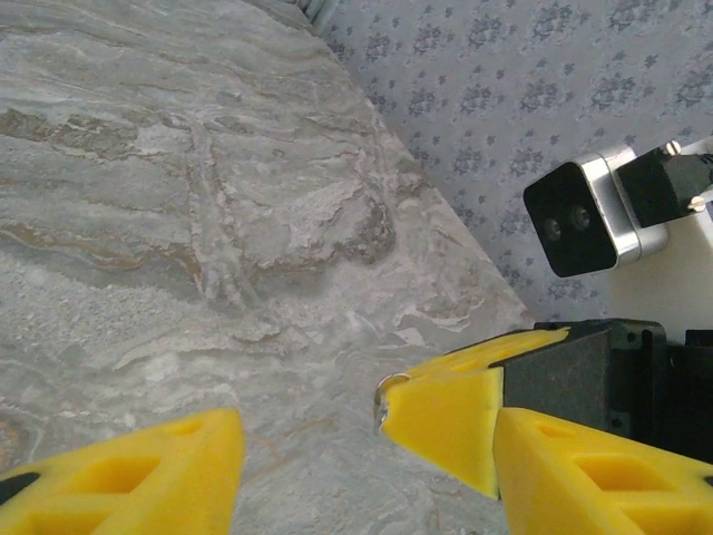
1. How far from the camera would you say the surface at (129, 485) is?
About 7.2cm from the camera.
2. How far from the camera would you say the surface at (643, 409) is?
About 13.4cm from the camera.
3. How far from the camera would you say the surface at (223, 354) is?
About 31.1cm from the camera.
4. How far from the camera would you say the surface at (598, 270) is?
About 16.0cm from the camera.
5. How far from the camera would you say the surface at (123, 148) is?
About 35.2cm from the camera.
